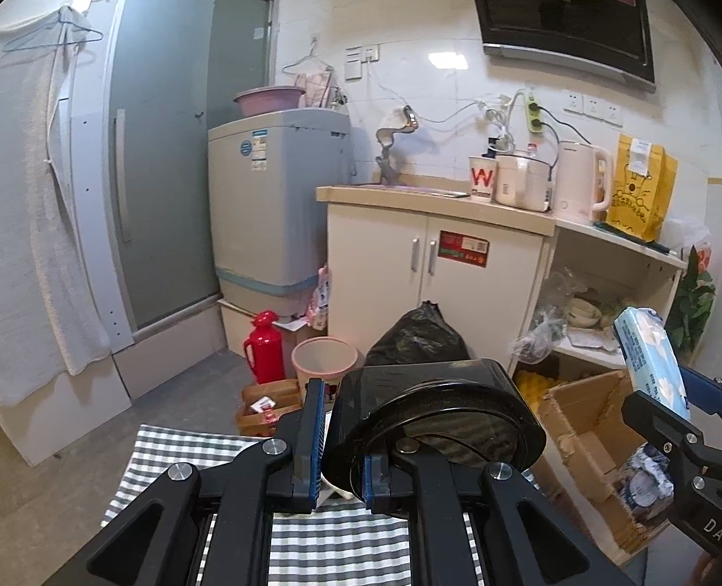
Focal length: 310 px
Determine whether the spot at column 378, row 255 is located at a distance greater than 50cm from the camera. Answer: Yes
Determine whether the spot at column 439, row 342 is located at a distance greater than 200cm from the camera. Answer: No
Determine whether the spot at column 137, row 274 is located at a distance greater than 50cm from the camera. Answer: Yes
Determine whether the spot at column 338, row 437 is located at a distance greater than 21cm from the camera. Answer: No
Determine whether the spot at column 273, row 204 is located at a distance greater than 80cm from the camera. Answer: Yes
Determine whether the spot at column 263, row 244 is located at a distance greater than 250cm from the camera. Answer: No
